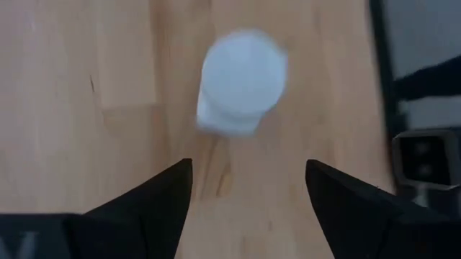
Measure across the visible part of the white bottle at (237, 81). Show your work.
Real size ≈ 3.8 cm
Opposite edges: (201, 77), (284, 87)
Size in pixels = √((284 - 201)² + (87 - 77)²) = 84 px
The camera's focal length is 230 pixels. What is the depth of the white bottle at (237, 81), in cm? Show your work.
Depth = focal length × real size / size in pixels = 230 × 3.8 / 84 = 10.4 cm
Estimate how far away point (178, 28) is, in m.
0.190
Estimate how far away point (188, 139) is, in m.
0.185
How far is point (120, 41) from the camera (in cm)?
18.1
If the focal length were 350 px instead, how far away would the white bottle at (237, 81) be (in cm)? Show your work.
Depth = focal length × real size / size in pixels = 350 × 3.8 / 84 = 15.8 cm
